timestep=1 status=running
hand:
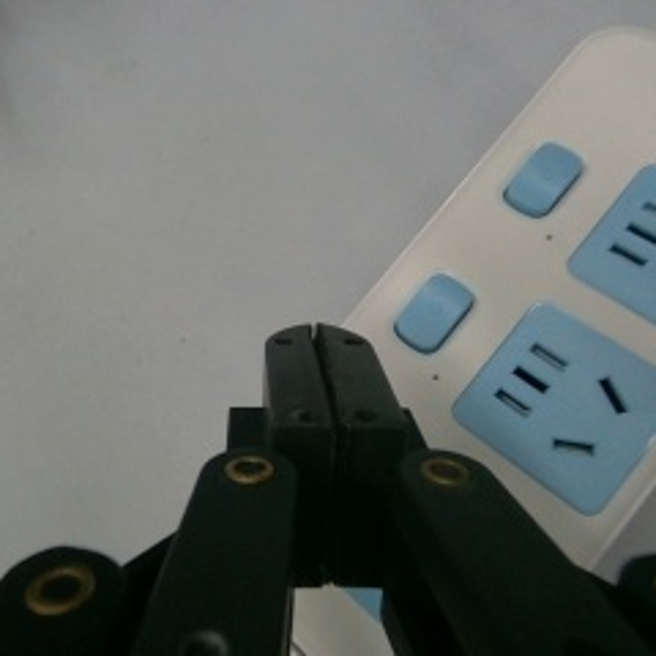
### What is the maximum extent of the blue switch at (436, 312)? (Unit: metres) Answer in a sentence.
The estimated length of the blue switch at (436, 312) is 0.018 meters.

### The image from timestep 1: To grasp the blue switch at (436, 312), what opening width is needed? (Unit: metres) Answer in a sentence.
The blue switch at (436, 312) has a width of 0.012 meters.

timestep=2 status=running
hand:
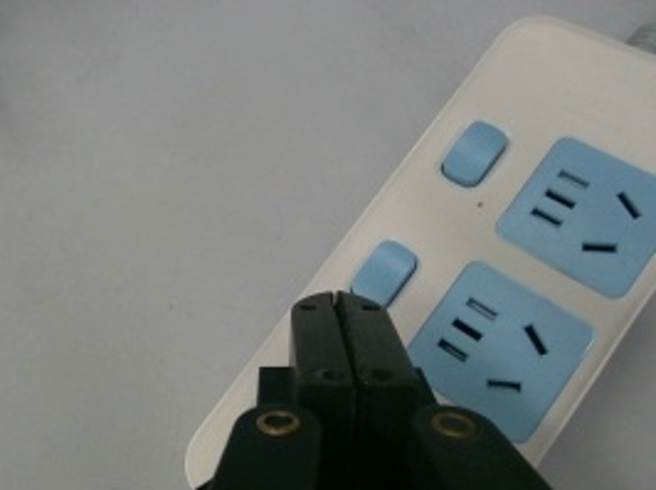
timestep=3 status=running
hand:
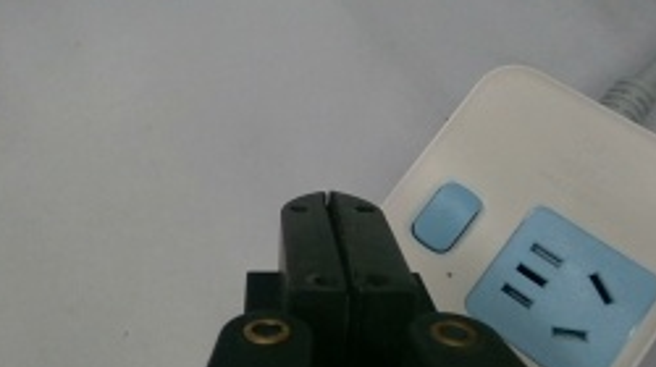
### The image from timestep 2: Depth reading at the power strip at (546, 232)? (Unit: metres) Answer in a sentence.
Measured from the camera, the power strip at (546, 232) is 0.134 meters away.

